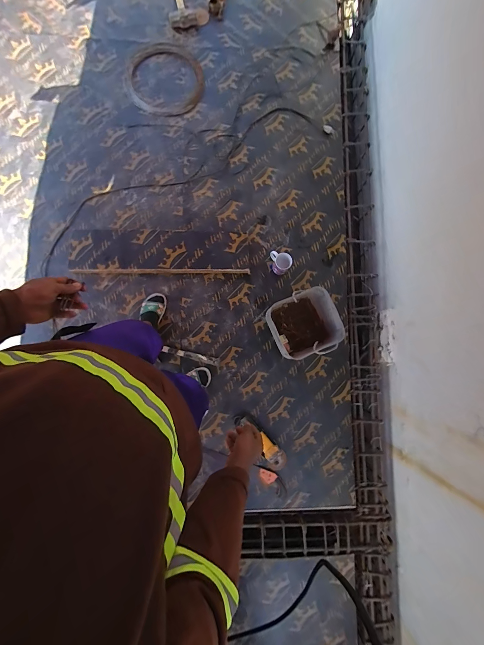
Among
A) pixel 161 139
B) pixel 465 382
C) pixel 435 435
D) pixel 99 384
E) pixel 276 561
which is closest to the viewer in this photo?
pixel 99 384

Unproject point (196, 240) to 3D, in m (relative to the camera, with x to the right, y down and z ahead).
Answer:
(-0.226, -0.407, 1.327)

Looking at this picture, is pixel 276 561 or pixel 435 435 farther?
pixel 276 561

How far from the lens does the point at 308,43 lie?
62.21 inches

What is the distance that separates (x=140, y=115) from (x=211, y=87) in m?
0.43

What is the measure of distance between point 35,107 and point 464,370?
2.40 meters

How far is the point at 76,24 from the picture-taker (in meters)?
1.47

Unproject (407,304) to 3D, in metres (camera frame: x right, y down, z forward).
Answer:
(0.827, -0.092, 1.334)

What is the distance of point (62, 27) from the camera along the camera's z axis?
1467mm

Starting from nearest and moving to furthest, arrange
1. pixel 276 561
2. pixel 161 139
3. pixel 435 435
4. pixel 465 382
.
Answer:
pixel 465 382
pixel 435 435
pixel 276 561
pixel 161 139

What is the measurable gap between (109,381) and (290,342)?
1084 millimetres

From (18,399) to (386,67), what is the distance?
7.702ft

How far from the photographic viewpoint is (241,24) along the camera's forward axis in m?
1.56

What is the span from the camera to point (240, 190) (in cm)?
142.8

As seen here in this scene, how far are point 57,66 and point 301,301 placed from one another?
6.013ft

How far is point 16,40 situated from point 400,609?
3713 millimetres

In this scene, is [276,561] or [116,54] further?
[116,54]

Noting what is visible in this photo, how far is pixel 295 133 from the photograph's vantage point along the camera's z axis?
1.51 m

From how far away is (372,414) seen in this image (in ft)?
4.78

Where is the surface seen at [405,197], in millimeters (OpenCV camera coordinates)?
(898, -685, 1464)

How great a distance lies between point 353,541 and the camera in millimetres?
1332

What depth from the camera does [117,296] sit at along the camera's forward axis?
4.343ft

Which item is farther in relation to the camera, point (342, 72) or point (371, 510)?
point (342, 72)
